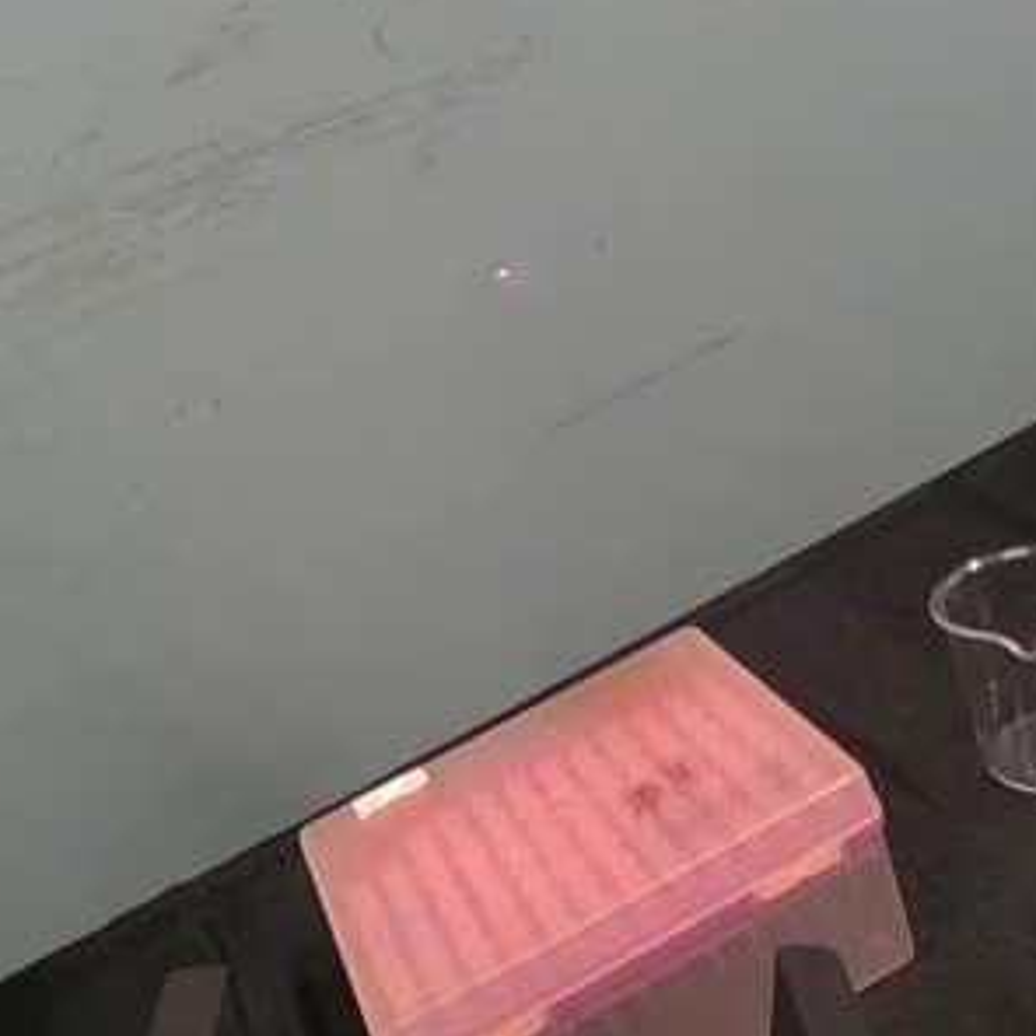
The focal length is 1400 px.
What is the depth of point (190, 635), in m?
0.676
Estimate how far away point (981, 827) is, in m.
0.338
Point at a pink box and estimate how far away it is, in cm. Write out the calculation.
Location: (586, 869)
Endpoints: (368, 1034), (851, 757)
Size in pixels = sqrt((851 - 368)**2 + (1034 - 757)**2) = 557 px
True size ~ 11.6 cm
Depth = focal length * true size / size in pixels = 1400 * 11.6 / 557 = 29.2 cm
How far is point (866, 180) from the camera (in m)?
0.715
